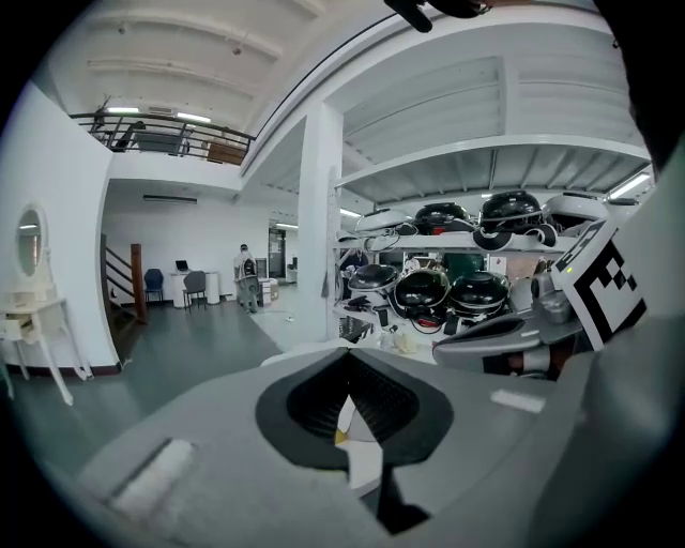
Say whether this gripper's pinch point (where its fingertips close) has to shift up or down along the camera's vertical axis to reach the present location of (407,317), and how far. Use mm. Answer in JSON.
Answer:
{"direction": "down", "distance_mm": 176}

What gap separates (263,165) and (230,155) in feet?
4.39

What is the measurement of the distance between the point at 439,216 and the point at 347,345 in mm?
839

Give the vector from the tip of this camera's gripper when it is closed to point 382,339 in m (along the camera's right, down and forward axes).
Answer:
(0.281, 0.490, 1.086)

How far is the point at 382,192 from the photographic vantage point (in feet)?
3.65

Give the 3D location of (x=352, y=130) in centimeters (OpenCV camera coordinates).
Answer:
(7.8, -160.2, 149.2)

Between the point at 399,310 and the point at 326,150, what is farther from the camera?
the point at 326,150

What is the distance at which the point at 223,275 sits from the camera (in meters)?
3.19

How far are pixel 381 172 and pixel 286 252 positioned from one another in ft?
14.25

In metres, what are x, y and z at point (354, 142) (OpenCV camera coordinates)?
(0.114, -1.618, 1.726)

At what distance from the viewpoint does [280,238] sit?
4.69m

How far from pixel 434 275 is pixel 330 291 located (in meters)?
0.65

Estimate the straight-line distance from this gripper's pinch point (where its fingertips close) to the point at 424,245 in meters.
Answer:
0.65

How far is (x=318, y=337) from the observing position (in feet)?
3.59

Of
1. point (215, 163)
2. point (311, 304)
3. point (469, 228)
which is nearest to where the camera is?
point (469, 228)

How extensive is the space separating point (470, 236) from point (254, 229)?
169.45 inches

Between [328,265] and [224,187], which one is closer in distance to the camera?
[328,265]

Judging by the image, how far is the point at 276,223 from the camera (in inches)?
171.25

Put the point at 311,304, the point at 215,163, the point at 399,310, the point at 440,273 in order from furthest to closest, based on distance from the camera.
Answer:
the point at 215,163
the point at 311,304
the point at 440,273
the point at 399,310

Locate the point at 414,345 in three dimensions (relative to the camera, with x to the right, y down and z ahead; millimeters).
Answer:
(521, 563, 1105)

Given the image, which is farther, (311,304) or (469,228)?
(311,304)

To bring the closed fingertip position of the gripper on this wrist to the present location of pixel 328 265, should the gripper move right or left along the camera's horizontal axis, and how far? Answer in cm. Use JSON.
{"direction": "left", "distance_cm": 12.6}

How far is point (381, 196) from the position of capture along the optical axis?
1.22 meters

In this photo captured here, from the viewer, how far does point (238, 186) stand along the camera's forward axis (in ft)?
7.83

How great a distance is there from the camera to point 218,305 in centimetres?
283.1

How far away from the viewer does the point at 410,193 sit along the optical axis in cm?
112.0

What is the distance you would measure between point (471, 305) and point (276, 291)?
4269 millimetres
